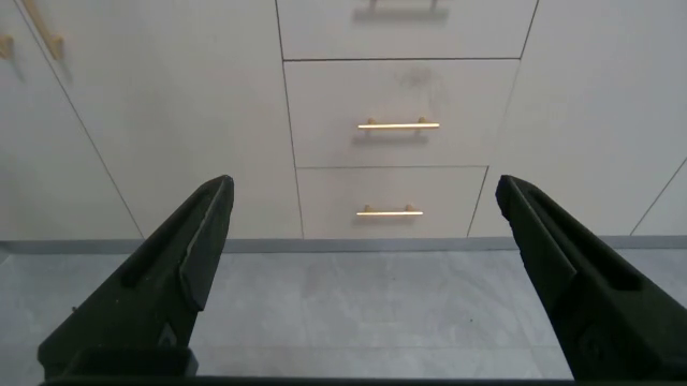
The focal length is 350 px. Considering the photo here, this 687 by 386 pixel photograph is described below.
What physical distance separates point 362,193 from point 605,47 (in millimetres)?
506

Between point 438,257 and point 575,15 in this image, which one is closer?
point 575,15

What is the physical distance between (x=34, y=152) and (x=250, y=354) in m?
0.610

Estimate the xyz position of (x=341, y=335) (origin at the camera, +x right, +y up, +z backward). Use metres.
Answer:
(0.000, -0.314, -0.793)

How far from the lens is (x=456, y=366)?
75.1 centimetres

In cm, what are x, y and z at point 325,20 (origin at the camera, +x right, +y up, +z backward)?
(-2.5, 27.3, -54.8)

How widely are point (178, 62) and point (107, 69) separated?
4.99 inches

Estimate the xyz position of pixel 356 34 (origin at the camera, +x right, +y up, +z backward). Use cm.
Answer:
(2.4, 25.9, -56.4)

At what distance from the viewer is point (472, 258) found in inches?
37.24

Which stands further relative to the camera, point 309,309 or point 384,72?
point 309,309

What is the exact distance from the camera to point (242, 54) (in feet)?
1.899

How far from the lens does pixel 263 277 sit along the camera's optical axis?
35.85 inches

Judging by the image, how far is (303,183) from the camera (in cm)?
75.2

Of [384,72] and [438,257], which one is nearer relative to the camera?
[384,72]

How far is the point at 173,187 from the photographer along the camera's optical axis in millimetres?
768

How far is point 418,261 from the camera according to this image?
0.939 meters

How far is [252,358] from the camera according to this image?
75.7 centimetres

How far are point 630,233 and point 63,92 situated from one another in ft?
4.272

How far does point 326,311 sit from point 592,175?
2.190 ft

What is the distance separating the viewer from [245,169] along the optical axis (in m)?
0.733

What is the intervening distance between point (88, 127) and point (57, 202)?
0.251m
